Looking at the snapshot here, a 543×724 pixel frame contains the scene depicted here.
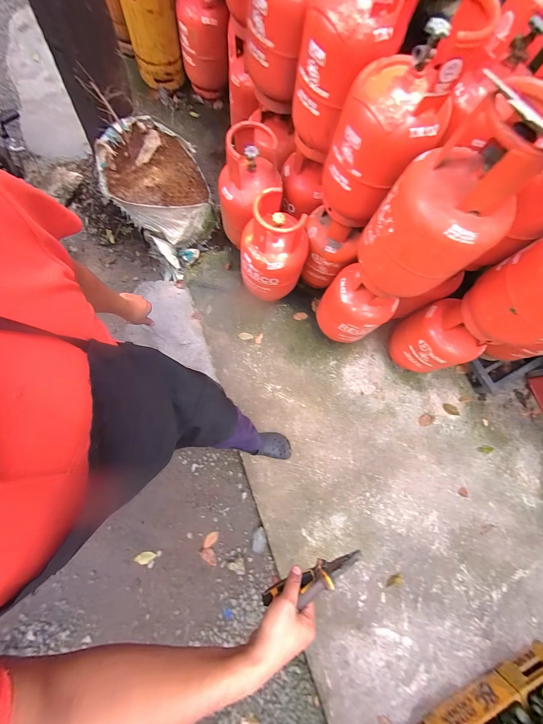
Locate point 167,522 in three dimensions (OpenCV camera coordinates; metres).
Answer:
(-0.480, 0.739, 1.206)

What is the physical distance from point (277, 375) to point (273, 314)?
13.50 inches

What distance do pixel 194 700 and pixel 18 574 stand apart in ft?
0.883

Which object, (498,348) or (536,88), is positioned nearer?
(536,88)

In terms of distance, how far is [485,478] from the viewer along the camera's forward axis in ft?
4.455

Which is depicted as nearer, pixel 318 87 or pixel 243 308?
pixel 318 87

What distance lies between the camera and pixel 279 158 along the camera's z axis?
1.321m

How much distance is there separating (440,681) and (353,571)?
1.735 feet

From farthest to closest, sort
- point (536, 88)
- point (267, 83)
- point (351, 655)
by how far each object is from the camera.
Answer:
point (351, 655) > point (267, 83) > point (536, 88)

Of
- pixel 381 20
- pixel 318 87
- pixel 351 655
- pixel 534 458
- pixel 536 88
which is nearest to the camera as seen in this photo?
pixel 536 88

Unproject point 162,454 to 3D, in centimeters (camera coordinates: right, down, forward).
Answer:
(-22.5, 19.1, 54.0)

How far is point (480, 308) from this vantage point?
2.967ft

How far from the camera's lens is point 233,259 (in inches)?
58.85

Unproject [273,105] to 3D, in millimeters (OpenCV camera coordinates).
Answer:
(6, -1092, 1109)

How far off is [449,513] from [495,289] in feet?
3.592

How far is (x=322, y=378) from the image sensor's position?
1.409 m

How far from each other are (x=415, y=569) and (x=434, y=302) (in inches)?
49.16

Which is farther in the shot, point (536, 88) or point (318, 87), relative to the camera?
point (318, 87)

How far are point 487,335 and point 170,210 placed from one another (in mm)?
1385

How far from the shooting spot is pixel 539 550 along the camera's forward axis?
4.229 feet

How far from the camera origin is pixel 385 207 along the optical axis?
74.8 cm

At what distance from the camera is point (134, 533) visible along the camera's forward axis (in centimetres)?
117.0

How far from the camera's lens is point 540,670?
43.05 inches
